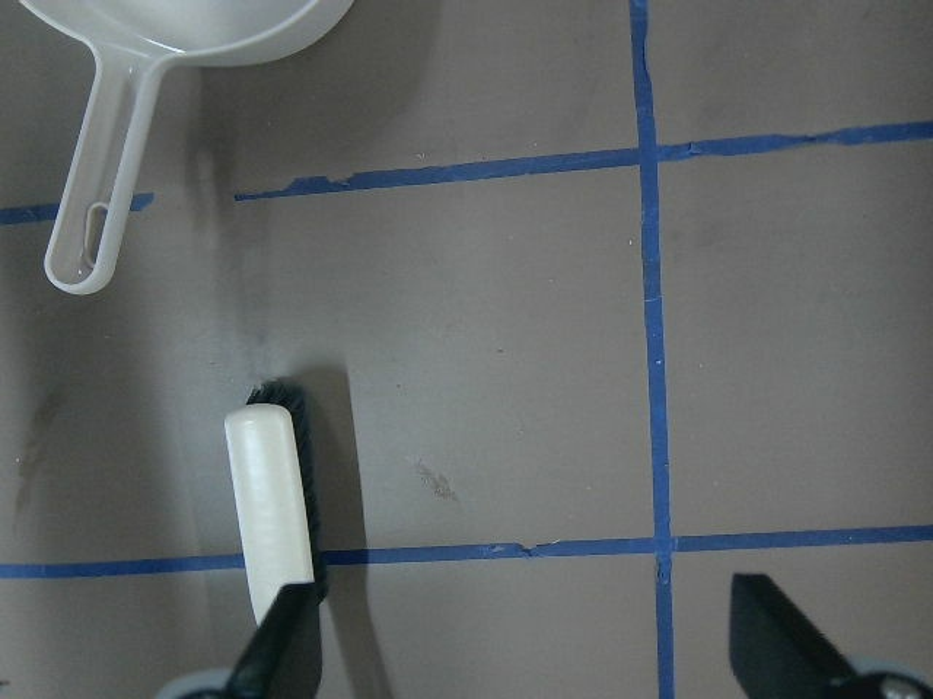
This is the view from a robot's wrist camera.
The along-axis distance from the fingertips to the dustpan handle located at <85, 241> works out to twenty centimetres.
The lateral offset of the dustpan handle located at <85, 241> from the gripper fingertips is twenty-one centimetres left.
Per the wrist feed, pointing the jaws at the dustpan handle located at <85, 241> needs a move up.
